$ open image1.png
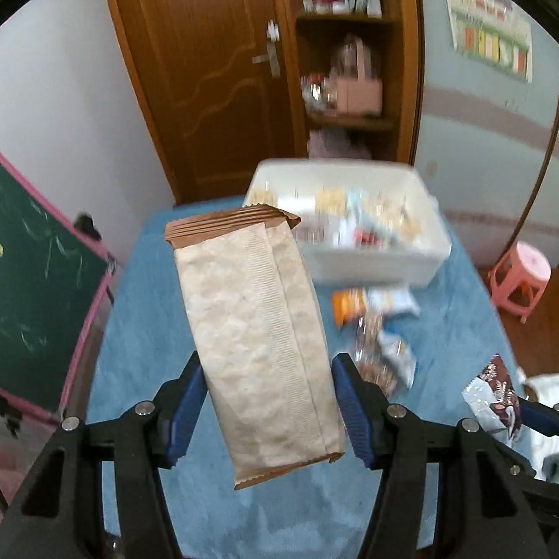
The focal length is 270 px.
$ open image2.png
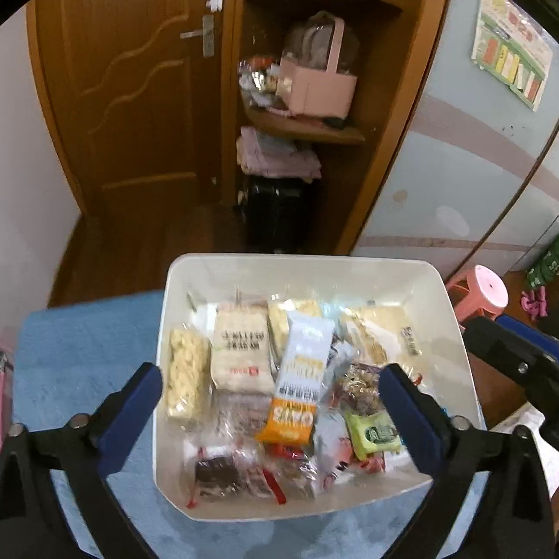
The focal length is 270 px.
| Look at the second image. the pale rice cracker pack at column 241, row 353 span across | 5.8 cm |
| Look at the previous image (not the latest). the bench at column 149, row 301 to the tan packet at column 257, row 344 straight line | 36.5 cm |
